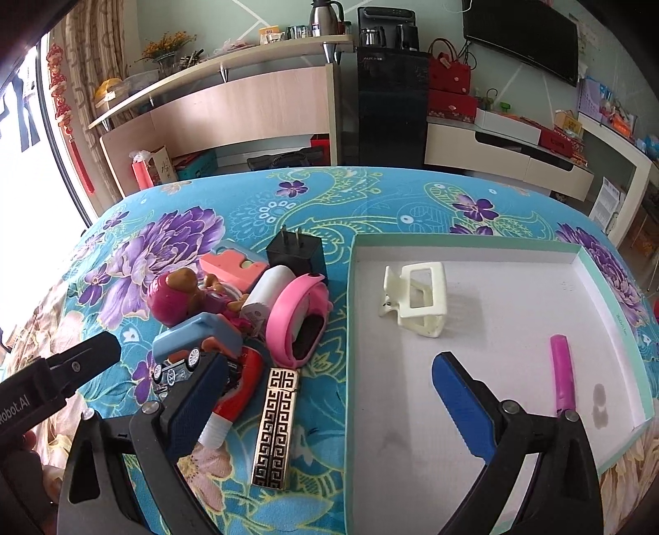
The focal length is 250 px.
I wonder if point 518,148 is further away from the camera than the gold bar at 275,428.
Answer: Yes.
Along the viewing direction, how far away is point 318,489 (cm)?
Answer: ~11.0 cm.
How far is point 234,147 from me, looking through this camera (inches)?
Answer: ~57.4 in.
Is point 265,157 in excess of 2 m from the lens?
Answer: No.
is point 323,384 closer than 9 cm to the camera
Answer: No.
